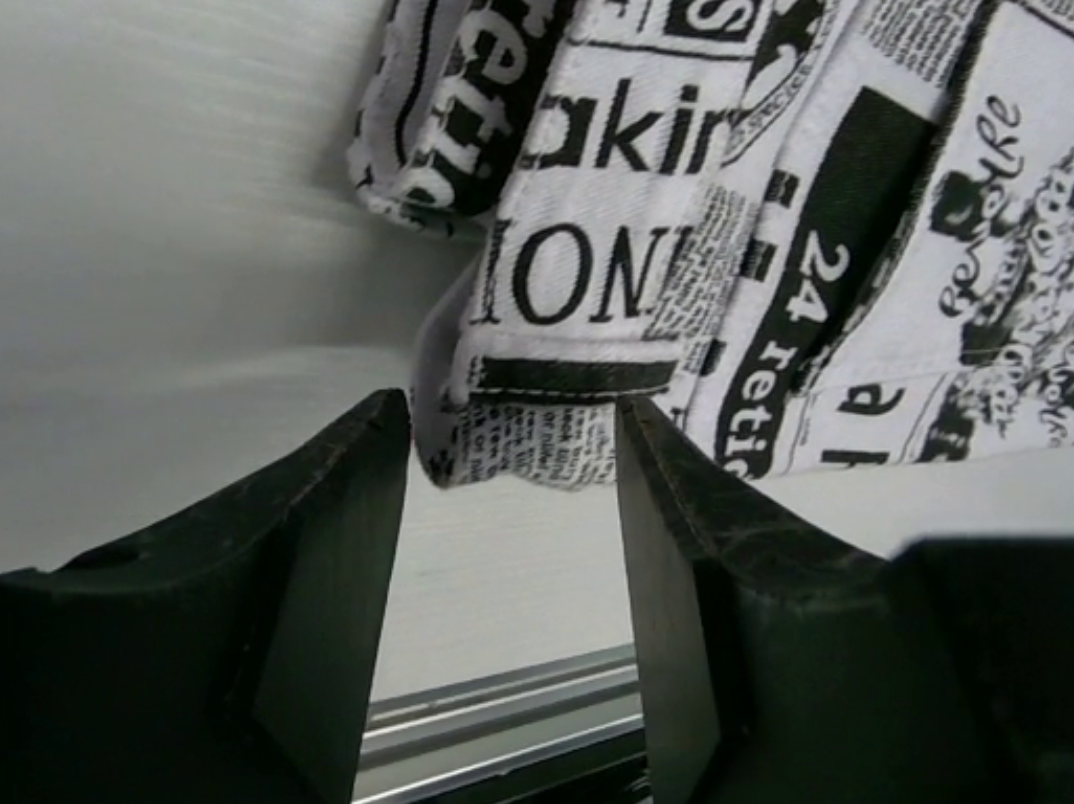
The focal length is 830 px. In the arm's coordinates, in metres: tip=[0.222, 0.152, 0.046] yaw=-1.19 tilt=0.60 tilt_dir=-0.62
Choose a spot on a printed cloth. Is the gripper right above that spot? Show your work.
Printed cloth: at (817, 116)
Going straight down, the gripper lands at: (509, 414)
Offset right in the picture ≈ 0.070 m
Offset up in the picture ≈ 0.043 m
Picture right, in the arm's axes = (cos(yaw), sin(yaw)) = (cos(-1.19), sin(-1.19)) = (0.372, -0.928)
Picture up, in the arm's axes = (-sin(yaw), cos(yaw)) = (0.928, 0.372)
Move = offset right × picture right + offset up × picture up = 0.070 × (0.372, -0.928) + 0.043 × (0.928, 0.372) = (0.066, -0.049) m
Goal = tip + move = (0.222, 0.152) + (0.066, -0.049) = (0.288, 0.103) m
Distance to move = √(0.066² + (-0.049)²) = 0.082 m
Lined up (within 0.02 m)? 0.082 ≥ 0.02, so no
